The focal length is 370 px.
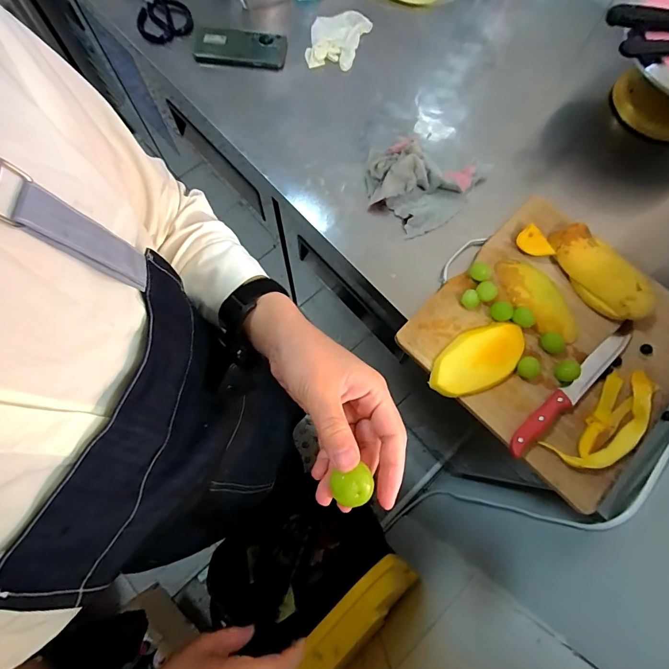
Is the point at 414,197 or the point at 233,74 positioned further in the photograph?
the point at 233,74

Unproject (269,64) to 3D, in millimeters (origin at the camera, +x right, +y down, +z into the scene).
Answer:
(-121, -501, 697)

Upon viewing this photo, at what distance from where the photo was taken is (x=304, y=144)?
668 mm

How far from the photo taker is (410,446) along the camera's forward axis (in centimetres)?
127.2

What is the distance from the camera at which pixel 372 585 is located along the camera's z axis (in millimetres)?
548

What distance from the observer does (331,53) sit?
700 millimetres

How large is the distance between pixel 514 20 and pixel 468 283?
2.015 feet

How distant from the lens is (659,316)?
21.91 inches

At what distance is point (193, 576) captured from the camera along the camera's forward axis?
3.735ft

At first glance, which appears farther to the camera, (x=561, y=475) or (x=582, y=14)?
(x=582, y=14)

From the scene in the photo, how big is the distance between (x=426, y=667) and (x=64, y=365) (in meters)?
0.643

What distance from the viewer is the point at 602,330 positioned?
556 mm

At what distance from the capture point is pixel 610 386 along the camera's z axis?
0.527m

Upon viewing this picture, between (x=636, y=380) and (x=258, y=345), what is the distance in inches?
21.26

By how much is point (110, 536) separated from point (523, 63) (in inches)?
39.88

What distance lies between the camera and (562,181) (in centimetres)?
79.3

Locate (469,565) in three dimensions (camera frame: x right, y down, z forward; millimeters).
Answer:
(240, 410, 664)

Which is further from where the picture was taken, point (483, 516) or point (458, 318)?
point (483, 516)

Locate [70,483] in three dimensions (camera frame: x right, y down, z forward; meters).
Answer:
(-0.143, 0.080, 0.202)

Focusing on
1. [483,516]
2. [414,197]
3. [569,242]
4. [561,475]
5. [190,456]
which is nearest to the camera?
[190,456]

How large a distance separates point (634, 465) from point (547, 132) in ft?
2.172

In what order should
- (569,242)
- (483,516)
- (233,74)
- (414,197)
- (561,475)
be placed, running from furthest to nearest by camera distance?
(483,516)
(233,74)
(414,197)
(569,242)
(561,475)

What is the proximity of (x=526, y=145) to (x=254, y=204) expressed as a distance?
24.02 inches
